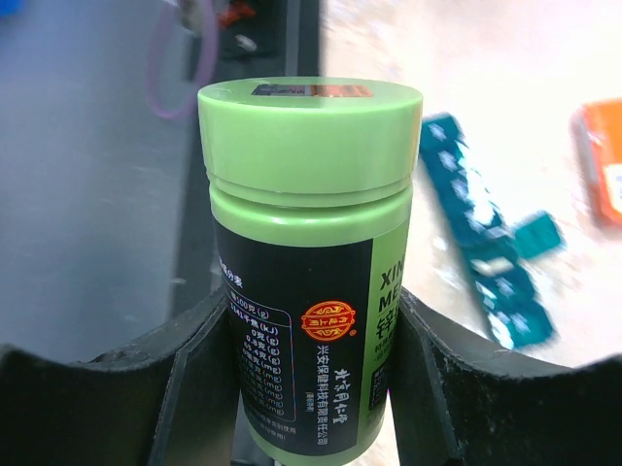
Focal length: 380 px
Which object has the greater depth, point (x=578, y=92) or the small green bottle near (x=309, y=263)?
My answer is point (x=578, y=92).
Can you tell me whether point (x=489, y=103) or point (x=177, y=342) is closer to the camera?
Point (x=177, y=342) is nearer.
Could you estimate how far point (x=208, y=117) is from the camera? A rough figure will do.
Depth: 0.08 m.
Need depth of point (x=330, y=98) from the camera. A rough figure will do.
The camera is 0.08 m from point (x=330, y=98).
